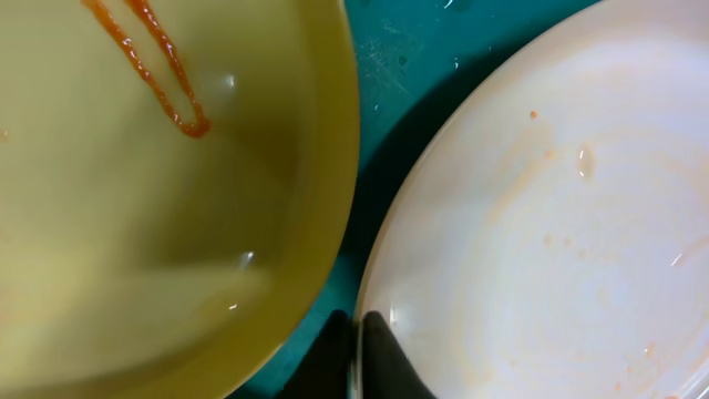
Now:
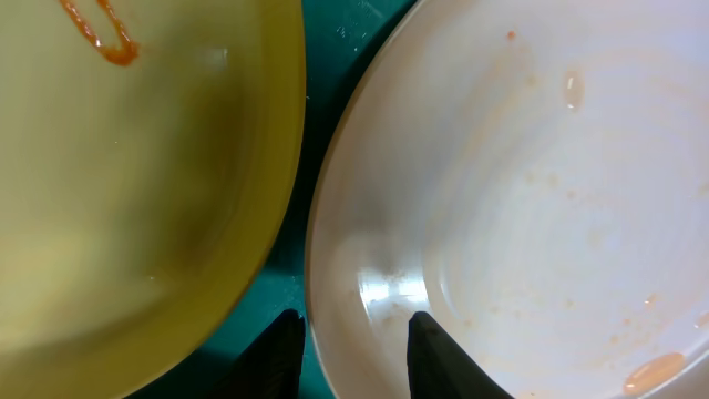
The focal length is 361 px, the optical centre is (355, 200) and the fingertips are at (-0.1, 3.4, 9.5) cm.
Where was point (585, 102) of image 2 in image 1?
[596, 173]
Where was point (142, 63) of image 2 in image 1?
[212, 136]
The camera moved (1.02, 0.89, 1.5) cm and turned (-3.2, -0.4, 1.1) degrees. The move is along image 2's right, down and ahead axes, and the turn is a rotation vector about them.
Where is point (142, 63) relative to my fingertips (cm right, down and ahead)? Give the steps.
Match in image 1: (212, 136)
Lens distortion: small
With the camera's turn undone = (212, 136) rotated by (3.2, 0.4, -1.1) degrees = (212, 118)
Parallax in x = 212 - 142 = 70 px
Pixels from centre = 212 - 355 = -143 px
Depth = (focal length * move right - pixels from centre * move ahead) / parallax = (361 * 1.02 - (-143) * 1.5) / 70 = (368.22 - (-214.5)) / 70 = 582.72 / 70 = 8.3 cm
Right of the camera = (x - centre x) * depth / focal length = (142 - 355) * 8.3 / 361 = -4.9 cm
Down from the camera = (y - centre y) * depth / focal length = (63 - 200) * 8.3 / 361 = -3.1 cm
From the fingertips = (right, down, depth) - fingertips = (-4.9, -3.1, 8.3) - (-0.1, 3.4, 9.5) = (-4.8, -6.5, -1.2) cm
Is that point where the fingertips would close? no
